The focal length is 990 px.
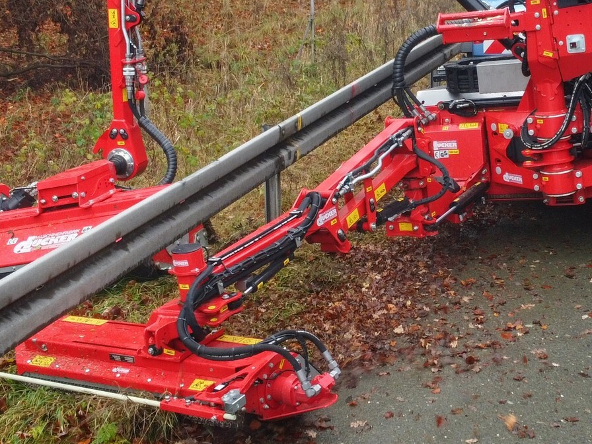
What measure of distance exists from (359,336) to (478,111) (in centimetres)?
176

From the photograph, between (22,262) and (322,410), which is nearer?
(322,410)

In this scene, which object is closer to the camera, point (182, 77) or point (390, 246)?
point (390, 246)

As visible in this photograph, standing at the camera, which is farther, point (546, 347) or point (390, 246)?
point (390, 246)

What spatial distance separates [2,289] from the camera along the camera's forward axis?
4.07 metres

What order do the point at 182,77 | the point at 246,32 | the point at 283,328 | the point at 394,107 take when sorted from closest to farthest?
the point at 283,328 < the point at 394,107 < the point at 182,77 < the point at 246,32

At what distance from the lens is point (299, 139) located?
6905mm

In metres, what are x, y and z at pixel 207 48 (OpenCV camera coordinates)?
(-1.37, -2.68, 15.08)

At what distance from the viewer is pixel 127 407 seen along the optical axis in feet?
14.0

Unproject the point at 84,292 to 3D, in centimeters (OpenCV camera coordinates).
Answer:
(-98, 32, 457)

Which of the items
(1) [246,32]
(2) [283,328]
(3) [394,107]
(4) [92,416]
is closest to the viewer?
(4) [92,416]

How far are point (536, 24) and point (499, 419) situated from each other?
244cm

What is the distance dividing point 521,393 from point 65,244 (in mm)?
2172

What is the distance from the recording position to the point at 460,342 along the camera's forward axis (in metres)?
5.05

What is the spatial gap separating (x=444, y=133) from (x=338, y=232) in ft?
4.00

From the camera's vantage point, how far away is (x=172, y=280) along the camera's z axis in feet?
20.0

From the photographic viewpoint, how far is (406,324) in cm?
534

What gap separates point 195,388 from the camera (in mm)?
4144

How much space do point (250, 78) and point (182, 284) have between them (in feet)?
27.0

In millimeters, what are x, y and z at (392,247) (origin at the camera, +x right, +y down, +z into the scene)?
(632, 163, 6562)

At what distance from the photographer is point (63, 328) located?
474 centimetres

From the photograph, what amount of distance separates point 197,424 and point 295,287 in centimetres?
170

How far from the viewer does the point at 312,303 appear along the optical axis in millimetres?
5714
